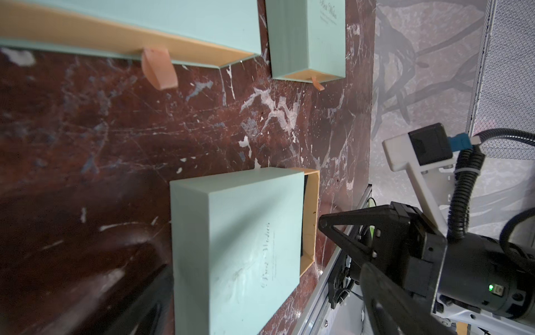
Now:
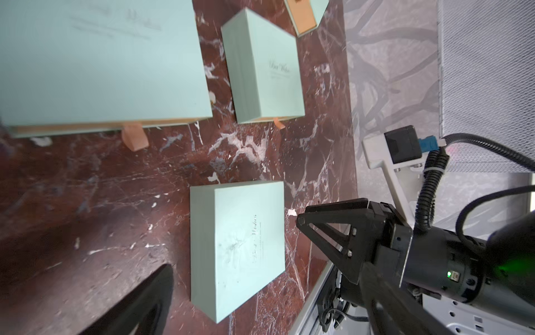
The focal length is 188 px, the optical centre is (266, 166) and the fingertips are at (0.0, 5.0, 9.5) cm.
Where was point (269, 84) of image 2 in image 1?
[319, 27]
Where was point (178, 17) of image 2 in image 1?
out of view
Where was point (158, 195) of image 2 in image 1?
[184, 158]
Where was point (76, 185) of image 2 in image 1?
[77, 133]
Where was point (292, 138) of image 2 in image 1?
[321, 107]
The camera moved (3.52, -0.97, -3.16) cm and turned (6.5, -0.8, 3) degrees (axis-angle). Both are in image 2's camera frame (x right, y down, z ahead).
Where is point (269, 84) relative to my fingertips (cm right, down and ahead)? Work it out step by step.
Match in image 1: (319, 27)
Lens distortion: small
Corrected for the turn = (319, 27) rotated by (-6.5, 0.8, -3) degrees = (312, 55)
Shift in x = 312 - 269 = 43 px
Pixels from centre = 312 - 266 = 46 px
Depth = (focal length × move right - pixels from centre × move ahead) / shift = (188 × 3.52 - 46 × (-3.16)) / 43 = (661.76 - (-145.36)) / 43 = 807.12 / 43 = 18.8 cm
Right of the camera ≈ 0.4 cm
Down from the camera ≈ -7.7 cm
Offset = (right, down, depth) - fingertips = (0.4, -7.7, 18.8) - (0.0, 5.0, 9.5) = (0.4, -12.7, 9.3) cm
Between the fingers? no
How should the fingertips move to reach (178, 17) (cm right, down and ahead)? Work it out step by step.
Match in image 1: out of view, so can't triangulate
Estimated depth ≈ 11.7 cm
Right of the camera ≈ -5.5 cm
Down from the camera ≈ -8.8 cm
Offset = (right, down, depth) - fingertips = (-5.5, -8.8, 11.7) - (0.0, 5.0, 9.5) = (-5.5, -13.8, 2.2) cm
Between the fingers? no
